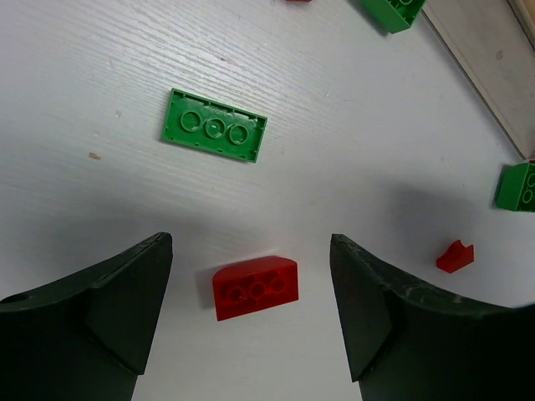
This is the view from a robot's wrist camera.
### Would you say the green lego at (199, 123) is wider than 2 in?
A: No
B: Yes
A

### how long is the green lego at (199, 123) actually, not in the image
A: 4.6 in
B: 2.5 in
C: 0.7 in
D: 1.4 in
B

### Give me the range from the camera to the green brick at (515, 196).
A: 18.6 in
B: 28.1 in
C: 8.2 in
D: 12.3 in
D

